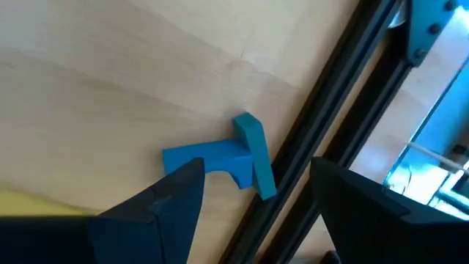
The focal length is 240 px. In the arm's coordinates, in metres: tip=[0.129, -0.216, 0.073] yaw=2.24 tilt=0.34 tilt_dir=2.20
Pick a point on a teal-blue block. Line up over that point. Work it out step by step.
Teal-blue block: pixel (246, 124)
Spot straight below the gripper: (211, 117)
Gap right in the image: about 0.024 m
Gap up in the image: about -0.004 m
Image right, in the arm's axes = (cos(yaw), sin(yaw)) = (cos(2.24), sin(2.24)) = (-0.620, 0.784)
Image up, in the arm's axes = (-sin(yaw), cos(yaw)) = (-0.784, -0.620)
Move = gap right * image right + gap up * image up = 0.024 * (-0.620, 0.784) + (-0.004) * (-0.784, -0.620) = (-0.012, 0.021) m
New position = tip + move = (0.129, -0.216) + (-0.012, 0.021) = (0.117, -0.195) m
Distance to move = sqrt((-0.012)^2 + 0.021^2) = 0.024 m
Lined up already (within 0.02 m)? 0.024 >= 0.02, so no
